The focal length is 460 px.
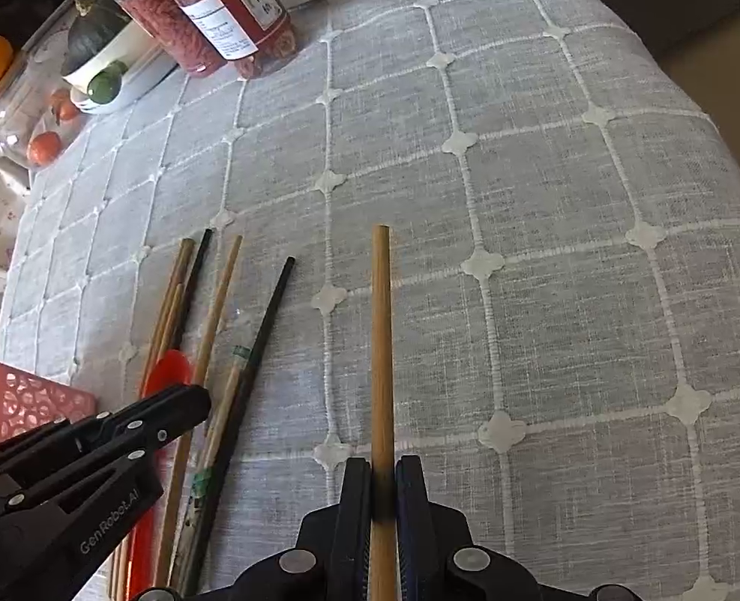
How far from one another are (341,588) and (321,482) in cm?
11.3

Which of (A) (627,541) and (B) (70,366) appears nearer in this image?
(A) (627,541)

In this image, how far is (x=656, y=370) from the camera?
5.67 inches

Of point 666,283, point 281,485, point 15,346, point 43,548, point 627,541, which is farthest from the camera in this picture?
point 15,346

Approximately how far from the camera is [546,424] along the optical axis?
155 millimetres

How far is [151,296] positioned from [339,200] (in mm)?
135

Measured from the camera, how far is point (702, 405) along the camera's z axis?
0.13m

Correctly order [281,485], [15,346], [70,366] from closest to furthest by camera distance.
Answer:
[281,485] → [70,366] → [15,346]

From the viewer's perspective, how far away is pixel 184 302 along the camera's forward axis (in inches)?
9.89

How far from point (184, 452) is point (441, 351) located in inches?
5.43

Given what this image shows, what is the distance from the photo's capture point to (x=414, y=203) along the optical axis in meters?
0.21

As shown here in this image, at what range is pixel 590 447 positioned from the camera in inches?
5.69

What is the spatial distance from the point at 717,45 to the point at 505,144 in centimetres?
65.1

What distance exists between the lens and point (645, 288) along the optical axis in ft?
0.52

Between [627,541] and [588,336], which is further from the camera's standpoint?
[588,336]

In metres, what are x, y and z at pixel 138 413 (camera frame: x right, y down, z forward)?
(-0.100, 0.046, 0.177)

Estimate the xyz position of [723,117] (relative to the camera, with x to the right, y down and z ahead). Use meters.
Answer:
(0.472, -0.268, 0.457)

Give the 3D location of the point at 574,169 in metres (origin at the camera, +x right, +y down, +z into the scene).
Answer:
(0.091, -0.061, 0.188)

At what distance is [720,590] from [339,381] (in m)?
0.18

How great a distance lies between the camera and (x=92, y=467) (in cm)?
13.2

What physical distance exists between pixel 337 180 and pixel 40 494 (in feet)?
0.66

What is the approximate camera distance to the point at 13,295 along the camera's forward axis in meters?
0.37

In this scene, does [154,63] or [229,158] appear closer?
[229,158]
